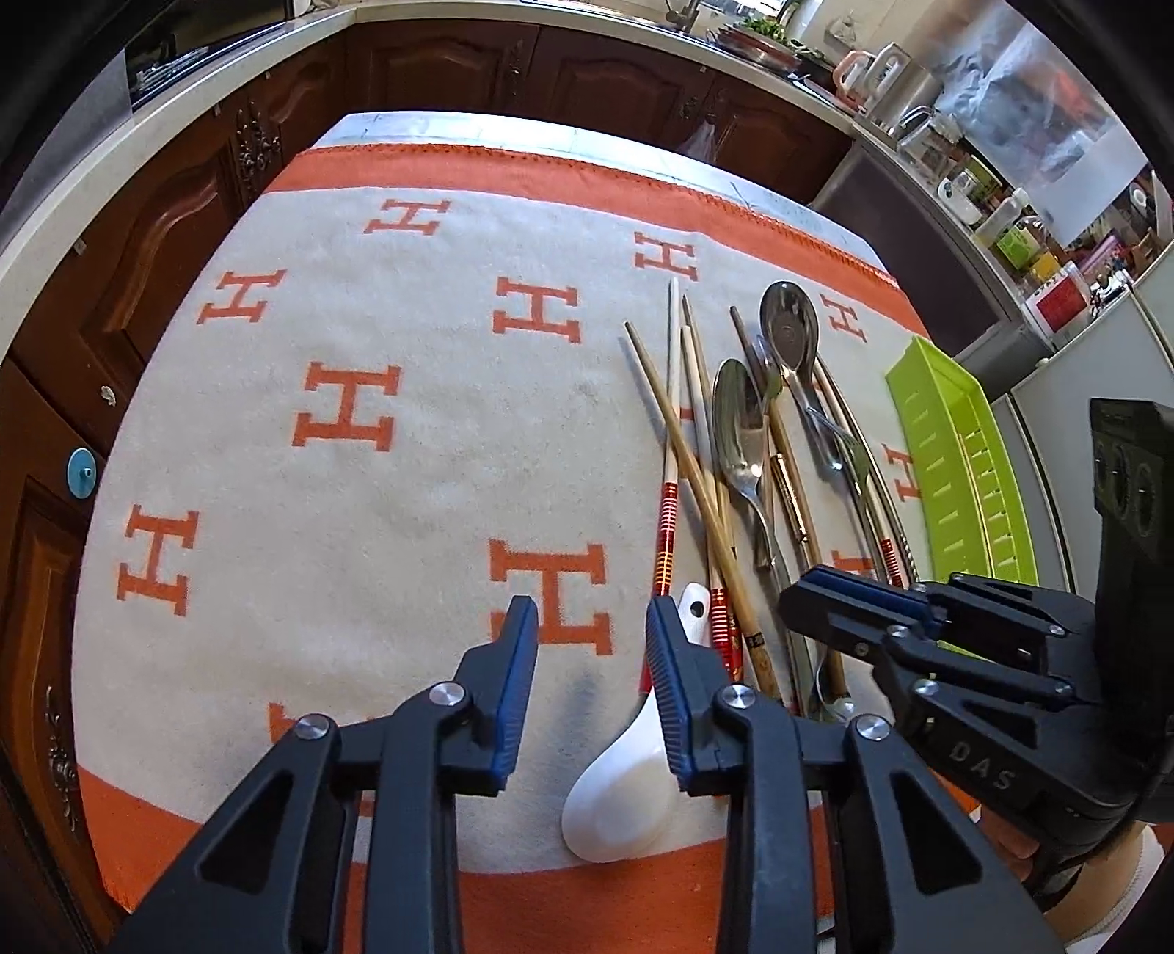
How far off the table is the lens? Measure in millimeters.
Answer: about 166 mm
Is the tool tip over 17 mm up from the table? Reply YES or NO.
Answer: YES
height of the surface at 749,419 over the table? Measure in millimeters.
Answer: about 24 mm
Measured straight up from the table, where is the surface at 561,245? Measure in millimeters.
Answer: about 0 mm
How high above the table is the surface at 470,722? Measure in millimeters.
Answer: about 78 mm
